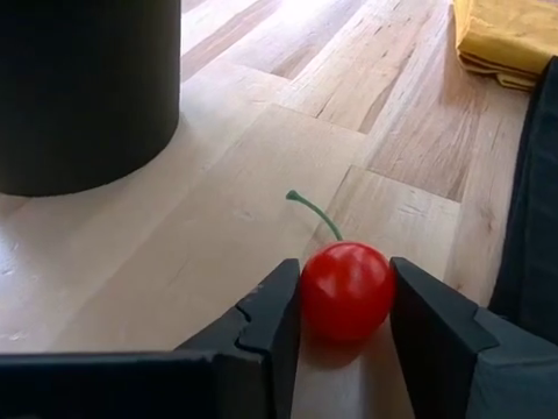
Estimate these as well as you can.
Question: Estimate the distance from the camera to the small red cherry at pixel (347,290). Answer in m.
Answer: 0.088 metres.

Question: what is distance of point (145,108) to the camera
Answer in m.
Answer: 0.129 metres.

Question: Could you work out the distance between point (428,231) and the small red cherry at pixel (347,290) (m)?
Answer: 0.052 metres.

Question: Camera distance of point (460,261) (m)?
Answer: 0.116 metres.

